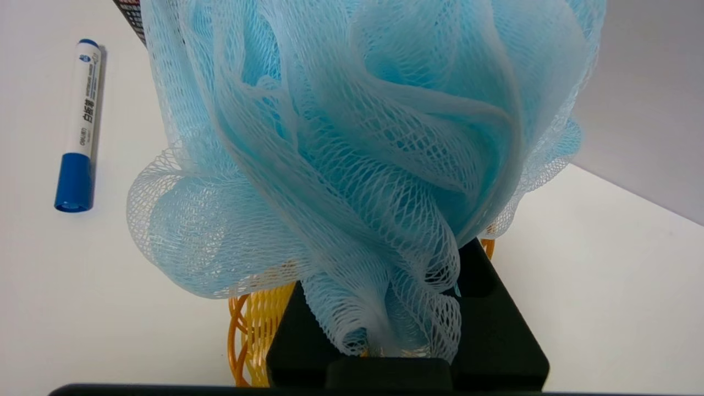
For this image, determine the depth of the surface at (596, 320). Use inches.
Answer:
8.7
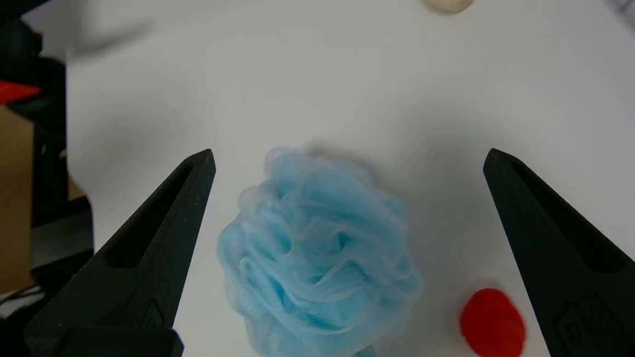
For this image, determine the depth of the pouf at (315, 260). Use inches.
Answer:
8.4
